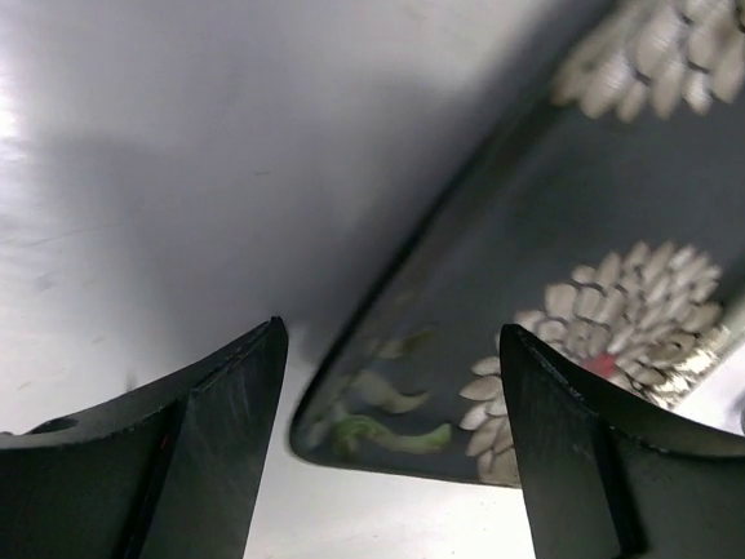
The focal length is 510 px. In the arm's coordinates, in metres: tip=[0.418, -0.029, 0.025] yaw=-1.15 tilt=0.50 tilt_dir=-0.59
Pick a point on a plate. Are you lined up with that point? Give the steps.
Plate: pixel (621, 217)
Where the gripper would land: (390, 331)
Error right in the picture ≈ 0.085 m
Error up in the picture ≈ 0.017 m
Picture right, in the arm's axes = (cos(yaw), sin(yaw)) = (cos(-1.15), sin(-1.15)) = (0.408, -0.913)
Picture up, in the arm's axes = (-sin(yaw), cos(yaw)) = (0.913, 0.408)
Move = error right × picture right + error up × picture up = 0.085 × (0.408, -0.913) + 0.017 × (0.913, 0.408) = (0.050, -0.071) m
Target = tip + move = (0.418, -0.029) + (0.050, -0.071) = (0.468, -0.100) m
Length of the move = √(0.050² + (-0.071)²) = 0.087 m
Lined up (within 0.02 m)? 0.087 ≥ 0.02, so no
